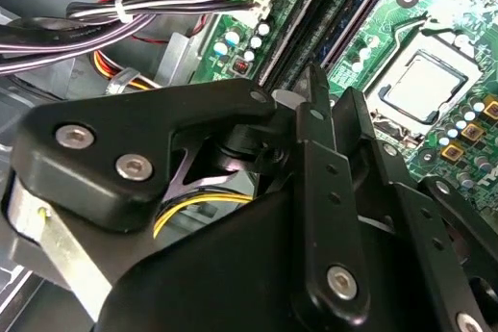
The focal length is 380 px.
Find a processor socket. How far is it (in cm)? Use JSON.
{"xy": [427, 76], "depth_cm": 21.7}
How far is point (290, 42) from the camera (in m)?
0.21
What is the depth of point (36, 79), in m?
0.19
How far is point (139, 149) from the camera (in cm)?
7.7
